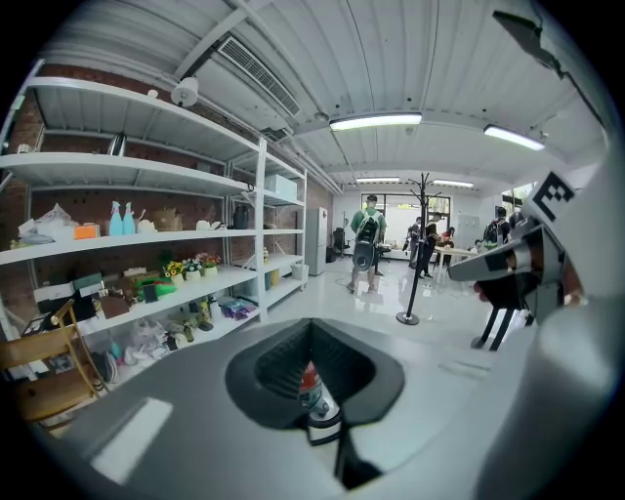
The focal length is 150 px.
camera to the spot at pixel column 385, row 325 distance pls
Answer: 146.0 centimetres.
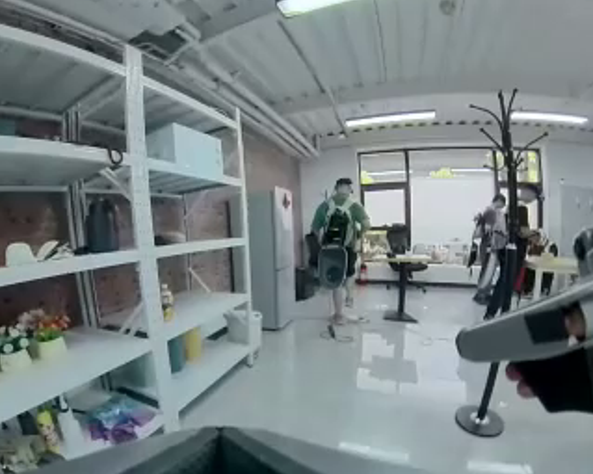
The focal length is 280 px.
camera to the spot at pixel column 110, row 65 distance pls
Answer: 96.1 centimetres.
